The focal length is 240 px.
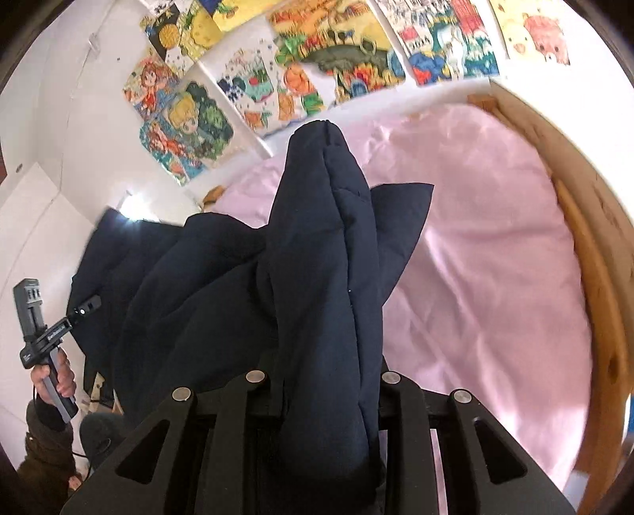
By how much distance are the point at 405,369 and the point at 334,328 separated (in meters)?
0.199

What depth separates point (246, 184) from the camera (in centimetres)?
69.1

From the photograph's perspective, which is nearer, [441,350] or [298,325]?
[298,325]

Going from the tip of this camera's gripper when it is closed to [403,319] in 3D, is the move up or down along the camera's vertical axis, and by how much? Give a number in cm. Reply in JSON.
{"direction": "down", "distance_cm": 2.5}

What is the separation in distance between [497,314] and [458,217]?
159 mm

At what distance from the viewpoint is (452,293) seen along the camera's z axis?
26.4 centimetres

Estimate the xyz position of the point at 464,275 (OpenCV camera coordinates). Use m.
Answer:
(0.181, 0.011, 0.270)

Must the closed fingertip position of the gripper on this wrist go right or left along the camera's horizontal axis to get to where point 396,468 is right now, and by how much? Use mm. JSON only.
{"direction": "right", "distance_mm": 18}

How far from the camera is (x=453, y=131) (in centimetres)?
37.0

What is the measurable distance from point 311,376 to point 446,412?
0.153 feet

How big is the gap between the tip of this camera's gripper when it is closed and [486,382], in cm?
18.8

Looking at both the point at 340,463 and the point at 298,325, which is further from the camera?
the point at 298,325

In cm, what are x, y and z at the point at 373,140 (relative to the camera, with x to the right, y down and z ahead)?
(13.2, -31.4, 54.8)

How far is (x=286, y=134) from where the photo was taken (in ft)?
2.360

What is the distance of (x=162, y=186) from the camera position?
3.460 feet

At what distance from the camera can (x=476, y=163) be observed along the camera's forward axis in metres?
0.304

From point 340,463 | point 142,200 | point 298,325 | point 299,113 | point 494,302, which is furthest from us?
point 142,200

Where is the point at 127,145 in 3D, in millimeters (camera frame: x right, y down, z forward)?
(-955, -603, 821)

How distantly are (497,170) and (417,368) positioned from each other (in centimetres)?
30.1

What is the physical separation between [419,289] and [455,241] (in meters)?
0.092

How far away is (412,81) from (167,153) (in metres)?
1.003

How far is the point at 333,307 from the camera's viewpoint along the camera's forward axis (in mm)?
83

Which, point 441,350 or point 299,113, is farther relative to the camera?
point 299,113

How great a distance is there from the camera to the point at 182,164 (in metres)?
0.908

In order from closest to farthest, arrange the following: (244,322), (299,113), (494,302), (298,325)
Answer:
(298,325) < (244,322) < (494,302) < (299,113)

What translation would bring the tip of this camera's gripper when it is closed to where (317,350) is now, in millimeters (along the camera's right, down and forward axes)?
(-2, -10, -54)

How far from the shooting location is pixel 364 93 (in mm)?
555
